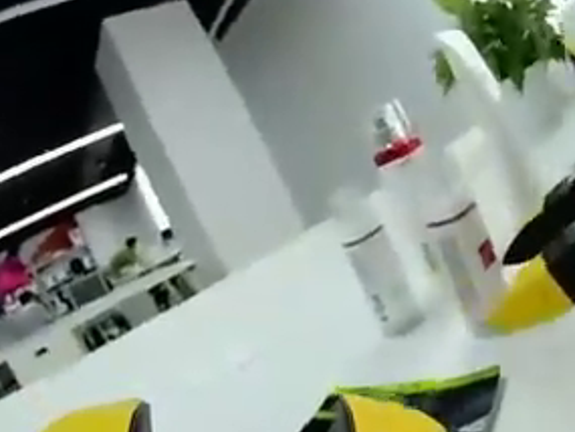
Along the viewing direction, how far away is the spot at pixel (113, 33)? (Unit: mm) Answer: 2608 mm from the camera.
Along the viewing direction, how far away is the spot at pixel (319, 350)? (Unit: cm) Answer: 37.0 cm or so.
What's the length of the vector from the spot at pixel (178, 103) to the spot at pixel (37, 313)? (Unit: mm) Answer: 2698 mm
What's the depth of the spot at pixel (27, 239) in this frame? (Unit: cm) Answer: The spot at pixel (27, 239) sits about 445.5 cm away.
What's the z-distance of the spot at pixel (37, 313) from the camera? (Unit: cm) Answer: 371.8 cm or so.
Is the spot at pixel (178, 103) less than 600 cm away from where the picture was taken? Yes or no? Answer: yes
